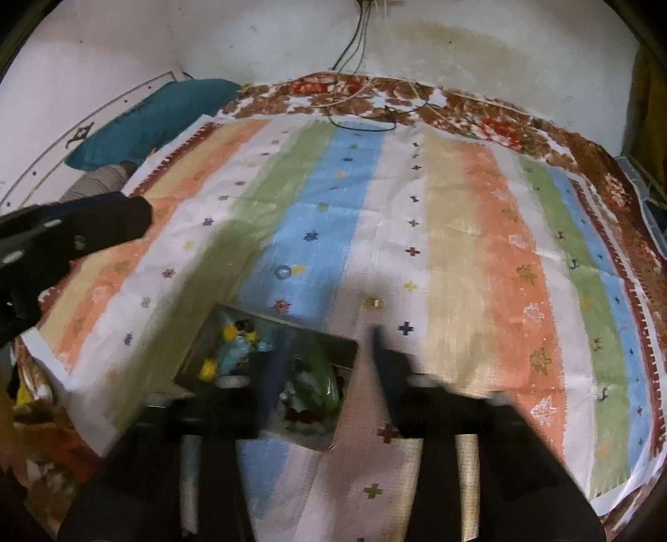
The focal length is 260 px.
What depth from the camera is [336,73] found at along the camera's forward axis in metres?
0.758

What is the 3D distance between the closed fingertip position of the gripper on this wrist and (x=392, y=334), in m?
0.151

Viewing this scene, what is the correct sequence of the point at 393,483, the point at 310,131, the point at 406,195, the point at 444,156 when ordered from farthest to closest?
the point at 310,131 > the point at 444,156 > the point at 406,195 > the point at 393,483

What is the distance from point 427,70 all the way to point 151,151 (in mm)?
952

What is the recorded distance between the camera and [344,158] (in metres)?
0.493

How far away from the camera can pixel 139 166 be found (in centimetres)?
52.8

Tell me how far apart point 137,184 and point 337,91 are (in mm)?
720

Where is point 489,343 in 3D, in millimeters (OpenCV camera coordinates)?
(180, 82, 249)

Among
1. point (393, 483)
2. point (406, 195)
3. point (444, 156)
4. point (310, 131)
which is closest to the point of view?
point (393, 483)

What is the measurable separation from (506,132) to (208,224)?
856 mm

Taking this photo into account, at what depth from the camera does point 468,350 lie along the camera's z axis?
0.808 feet

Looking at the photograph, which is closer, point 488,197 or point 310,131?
point 488,197

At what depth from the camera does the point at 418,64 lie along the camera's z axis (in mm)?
651

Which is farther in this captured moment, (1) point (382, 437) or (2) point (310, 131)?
(2) point (310, 131)

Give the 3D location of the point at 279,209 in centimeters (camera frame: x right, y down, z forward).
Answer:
(-8.6, -10.2, 40.0)

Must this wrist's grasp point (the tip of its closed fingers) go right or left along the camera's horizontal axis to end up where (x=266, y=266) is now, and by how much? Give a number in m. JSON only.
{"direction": "left", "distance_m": 0.089}

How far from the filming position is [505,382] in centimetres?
21.8

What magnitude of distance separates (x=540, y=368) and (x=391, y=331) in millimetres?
204

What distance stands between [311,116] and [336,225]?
0.496 metres

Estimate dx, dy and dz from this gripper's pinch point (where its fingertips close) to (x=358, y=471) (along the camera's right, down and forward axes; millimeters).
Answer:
(21, 137, 45)

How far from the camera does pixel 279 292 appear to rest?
305 millimetres

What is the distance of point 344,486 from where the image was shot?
16.4 cm

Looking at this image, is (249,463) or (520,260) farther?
(520,260)

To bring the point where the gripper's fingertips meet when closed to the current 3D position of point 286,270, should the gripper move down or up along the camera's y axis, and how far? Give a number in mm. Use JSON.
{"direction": "up", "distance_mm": 39}

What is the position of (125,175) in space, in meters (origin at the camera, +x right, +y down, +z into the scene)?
(-0.566, -0.265, 0.491)

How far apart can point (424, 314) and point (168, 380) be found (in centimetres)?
29.9

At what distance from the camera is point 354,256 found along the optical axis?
332 mm
